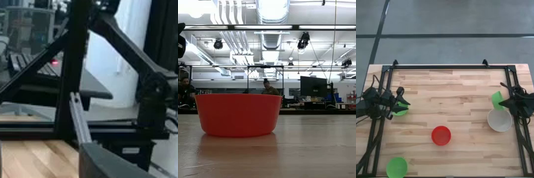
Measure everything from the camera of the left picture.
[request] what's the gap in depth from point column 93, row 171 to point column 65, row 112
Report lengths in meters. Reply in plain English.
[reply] 0.779 m.
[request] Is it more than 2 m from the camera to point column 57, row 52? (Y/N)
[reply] N
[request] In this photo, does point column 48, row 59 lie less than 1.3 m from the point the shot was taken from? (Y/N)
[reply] Y
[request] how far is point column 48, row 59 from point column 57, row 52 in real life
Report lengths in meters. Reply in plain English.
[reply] Estimated: 0.026 m.
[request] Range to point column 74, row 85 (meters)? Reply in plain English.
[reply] The camera is 0.867 m from point column 74, row 85.
